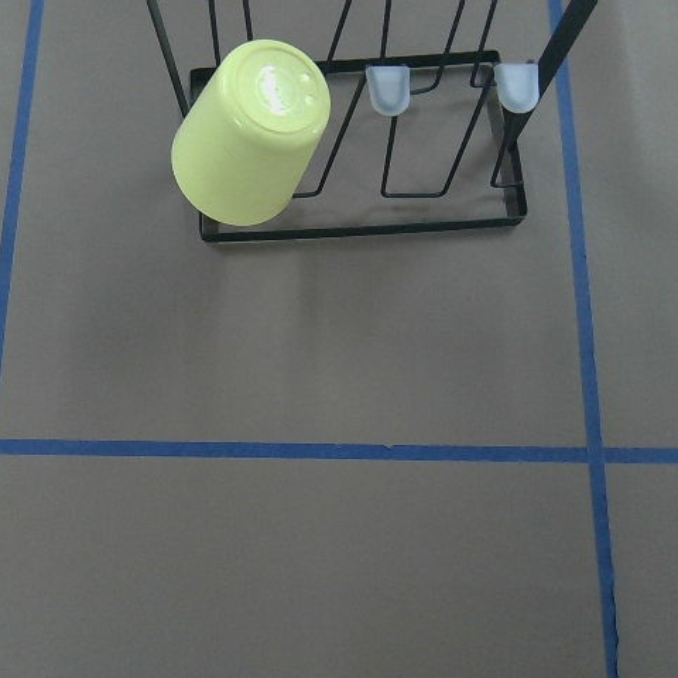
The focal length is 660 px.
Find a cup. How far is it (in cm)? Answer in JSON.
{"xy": [247, 137], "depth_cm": 30.7}
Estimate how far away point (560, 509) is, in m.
0.42
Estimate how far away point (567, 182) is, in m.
0.47
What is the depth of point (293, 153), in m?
0.32
